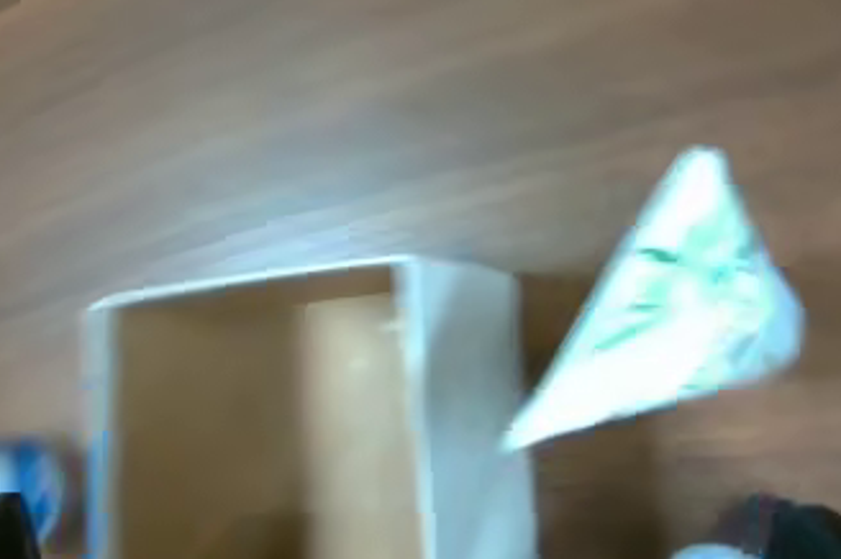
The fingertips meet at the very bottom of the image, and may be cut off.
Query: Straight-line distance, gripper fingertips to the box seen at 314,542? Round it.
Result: approximately 0.39 meters
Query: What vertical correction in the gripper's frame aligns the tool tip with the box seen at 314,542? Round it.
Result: down: 0.27 meters
